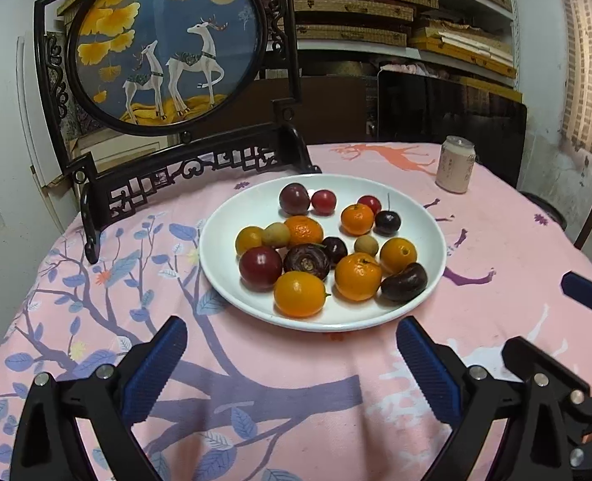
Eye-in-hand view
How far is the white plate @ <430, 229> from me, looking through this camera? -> 260mm.
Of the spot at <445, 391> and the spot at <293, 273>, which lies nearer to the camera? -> The spot at <445, 391>.
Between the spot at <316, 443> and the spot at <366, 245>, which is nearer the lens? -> The spot at <316, 443>.
